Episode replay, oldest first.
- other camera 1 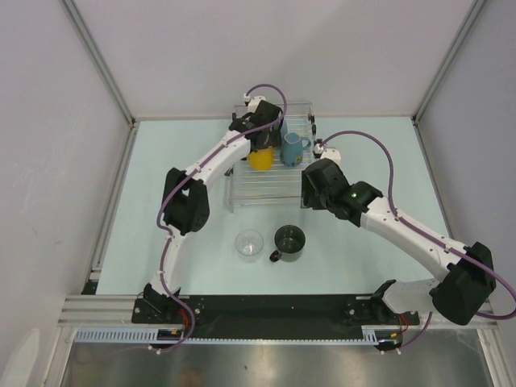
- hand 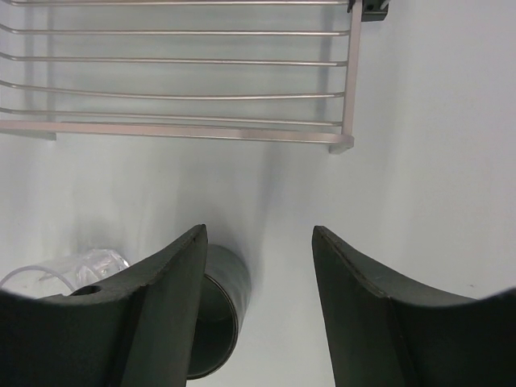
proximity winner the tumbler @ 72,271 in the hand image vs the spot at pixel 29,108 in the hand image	The tumbler @ 72,271 in the hand image
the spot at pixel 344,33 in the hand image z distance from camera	27.8 centimeters
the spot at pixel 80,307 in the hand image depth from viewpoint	4.7 centimeters
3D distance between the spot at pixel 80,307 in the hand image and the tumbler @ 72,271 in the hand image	25.6 centimeters
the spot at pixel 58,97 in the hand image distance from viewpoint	32.4 centimeters
